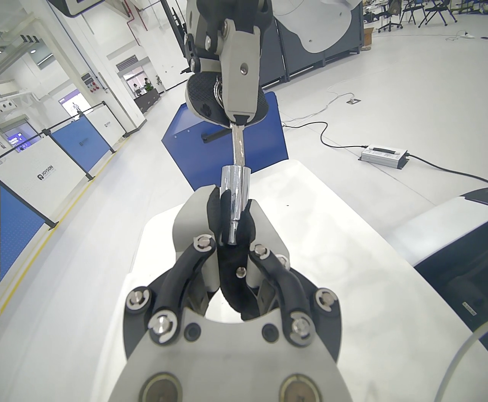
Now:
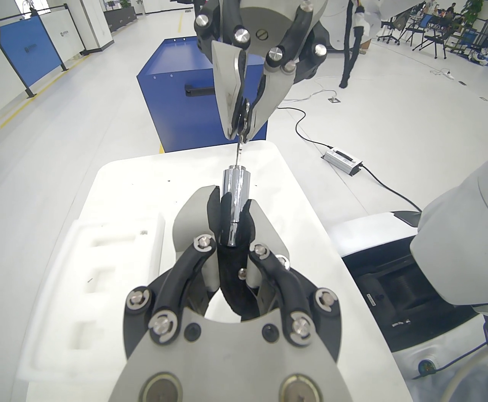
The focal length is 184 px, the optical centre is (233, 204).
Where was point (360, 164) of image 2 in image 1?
[406, 154]
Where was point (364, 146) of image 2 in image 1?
[404, 134]
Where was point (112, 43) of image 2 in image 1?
[145, 121]
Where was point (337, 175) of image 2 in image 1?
[384, 173]
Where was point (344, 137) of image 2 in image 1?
[378, 133]
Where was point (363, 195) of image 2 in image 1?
[422, 186]
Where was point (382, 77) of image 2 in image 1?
[397, 62]
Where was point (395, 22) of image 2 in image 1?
[389, 10]
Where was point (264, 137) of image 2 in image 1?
[286, 157]
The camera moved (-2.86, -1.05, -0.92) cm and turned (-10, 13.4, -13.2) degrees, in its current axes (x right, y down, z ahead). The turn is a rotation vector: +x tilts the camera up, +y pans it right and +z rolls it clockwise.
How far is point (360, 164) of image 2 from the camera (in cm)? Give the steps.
In image 1: (406, 154)
Lens distortion: too large to triangulate
Estimated depth: about 137.3 cm
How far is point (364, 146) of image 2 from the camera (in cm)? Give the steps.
In image 1: (404, 134)
Lens distortion: too large to triangulate
Estimated depth: about 160.6 cm
